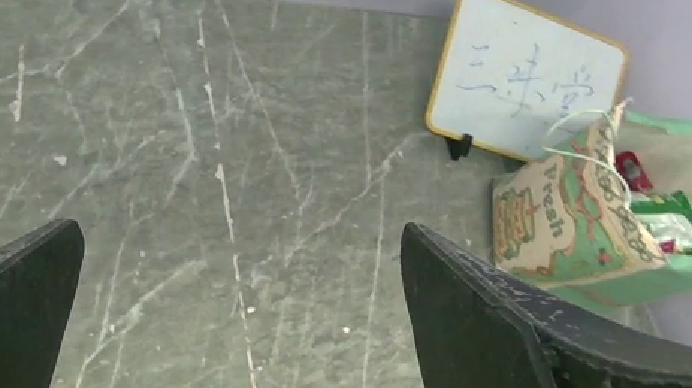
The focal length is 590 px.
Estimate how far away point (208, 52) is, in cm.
76.8
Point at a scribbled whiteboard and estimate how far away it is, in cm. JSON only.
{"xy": [519, 69], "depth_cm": 82.8}
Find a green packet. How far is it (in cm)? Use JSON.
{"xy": [668, 215], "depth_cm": 63.7}
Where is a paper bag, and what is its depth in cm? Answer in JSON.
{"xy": [568, 235], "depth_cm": 62.3}
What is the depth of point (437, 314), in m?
0.12
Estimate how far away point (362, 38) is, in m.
0.88
